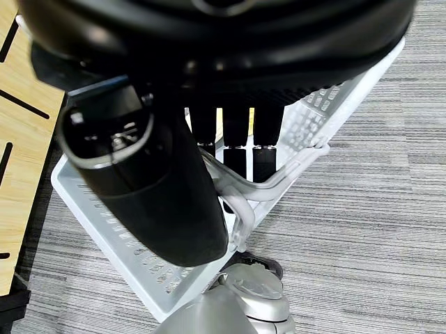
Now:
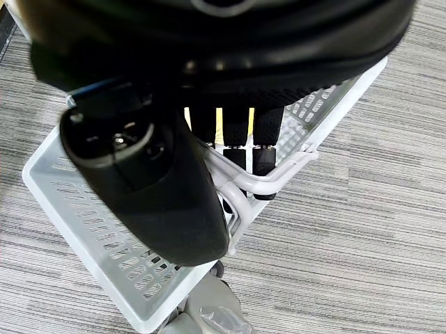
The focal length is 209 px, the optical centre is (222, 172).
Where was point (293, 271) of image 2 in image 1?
[358, 272]
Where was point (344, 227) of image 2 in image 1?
[413, 219]
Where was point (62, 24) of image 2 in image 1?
on the gripper
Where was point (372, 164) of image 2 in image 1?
[435, 146]
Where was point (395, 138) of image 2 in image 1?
out of view
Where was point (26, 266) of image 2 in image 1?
[110, 277]
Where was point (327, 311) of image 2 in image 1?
[406, 313]
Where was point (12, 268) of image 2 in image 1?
[100, 279]
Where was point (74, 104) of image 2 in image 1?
on the gripper
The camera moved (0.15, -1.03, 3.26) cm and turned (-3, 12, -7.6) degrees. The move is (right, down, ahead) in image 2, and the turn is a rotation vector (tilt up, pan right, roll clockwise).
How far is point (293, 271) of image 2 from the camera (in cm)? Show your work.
In image 1: (358, 272)
Lens distortion: small
Without the rotation = (358, 272) rotated by (3, -12, 7.6) degrees = (289, 262)
Shift in y = 262 − 271 = -9 px, too small to triangulate
Depth by eye ≈ 56.4 cm
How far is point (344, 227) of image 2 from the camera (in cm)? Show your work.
In image 1: (413, 219)
Lens distortion: small
Without the rotation = (413, 219) rotated by (3, -12, 7.6) degrees = (338, 220)
Shift in y = 220 − 227 = -7 px, too small to triangulate
Depth by eye ≈ 59.6 cm
